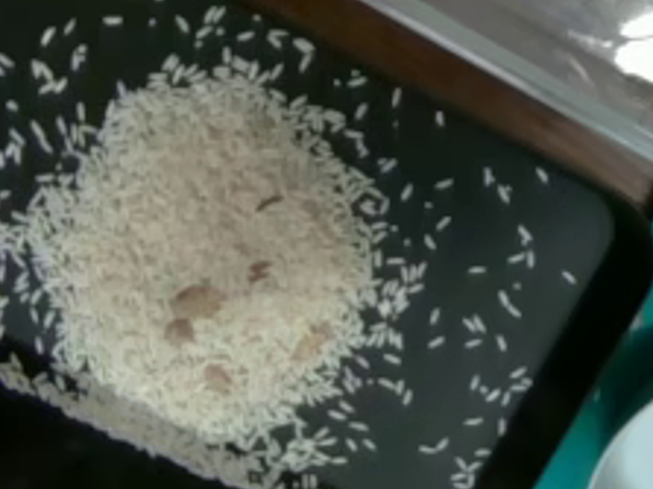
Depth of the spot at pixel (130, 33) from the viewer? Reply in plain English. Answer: Looking through the camera, the spot at pixel (130, 33) is about 13.9 inches away.
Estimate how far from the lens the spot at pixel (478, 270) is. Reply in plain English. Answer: The spot at pixel (478, 270) has a depth from the camera of 13.8 inches.
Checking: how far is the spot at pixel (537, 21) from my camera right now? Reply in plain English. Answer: The spot at pixel (537, 21) has a depth from the camera of 12.6 inches.
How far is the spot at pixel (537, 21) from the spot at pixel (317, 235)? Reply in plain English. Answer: The spot at pixel (537, 21) and the spot at pixel (317, 235) sit about 4.4 inches from each other.
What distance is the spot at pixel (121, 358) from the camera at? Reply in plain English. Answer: Along the camera's viewing axis, the spot at pixel (121, 358) is 15.2 inches out.
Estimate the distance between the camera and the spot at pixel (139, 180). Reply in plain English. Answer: In camera coordinates, the spot at pixel (139, 180) has a depth of 14.4 inches.
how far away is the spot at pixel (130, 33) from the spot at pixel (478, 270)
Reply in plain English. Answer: The distance from the spot at pixel (478, 270) to the spot at pixel (130, 33) is 5.8 inches.
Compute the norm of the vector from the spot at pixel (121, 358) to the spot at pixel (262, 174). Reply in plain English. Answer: Measured point to point, the spot at pixel (121, 358) and the spot at pixel (262, 174) are 3.5 inches apart.
